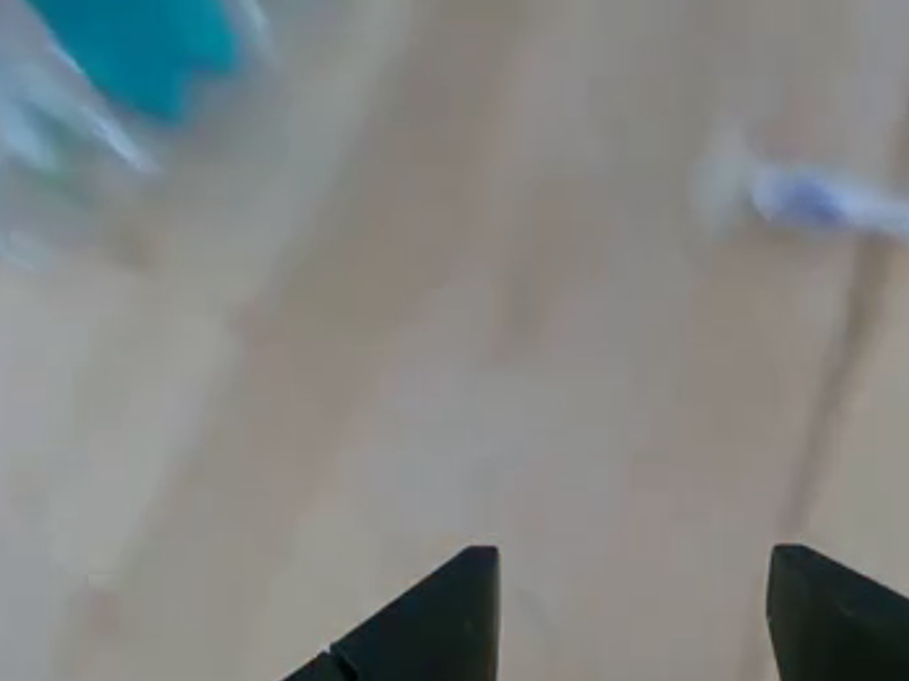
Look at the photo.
Prompt: remaining gripper advance to the tumbler at (24,55)? Tell me briefly.
Response: The tumbler at (24,55): 219 millimeters.

Prompt: What is the lateral distance, with direction, from the gripper tips to the tumbler at (24,55)? Tell me briefly.
Response: Best guess: 194 millimeters to the left.

Prompt: Quick one: in the hand's frame, is the tumbler at (24,55) up or down from the tool line, and how far? Answer in a sentence.
Response: Offset is 78 millimeters up.

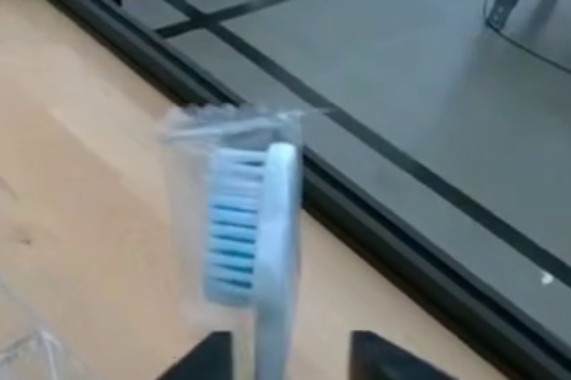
Prompt: What is the lateral distance, with direction, from the gripper tips to the wrapped blue toothbrush at (254,270)? Tell me briefly.
Response: Best guess: 7 millimeters to the left.

Prompt: Quick one: in the hand's frame, is the wrapped blue toothbrush at (254,270) up or down from the tool line, and how far? Answer in a sentence.
Response: Offset is 19 millimeters up.

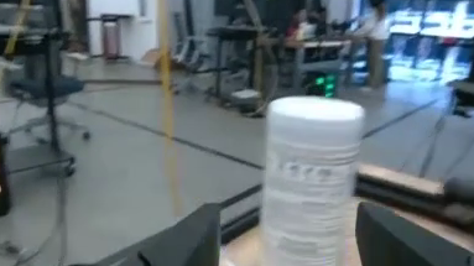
Prompt: What is the lateral distance, with direction, from the gripper tips to the white lidded container at (312,192)? Tell me briefly.
Response: Best guess: 55 millimeters to the right.

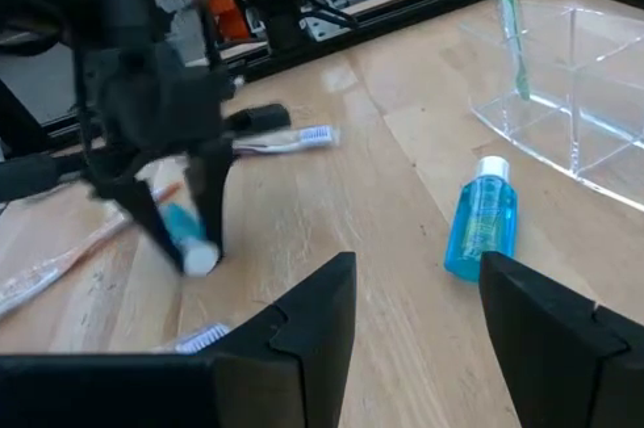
Prompt: What is the lateral distance, with direction, from the gripper tips to the green toothbrush at (507,16)? Tell me briefly.
Response: Best guess: 92 millimeters to the right.

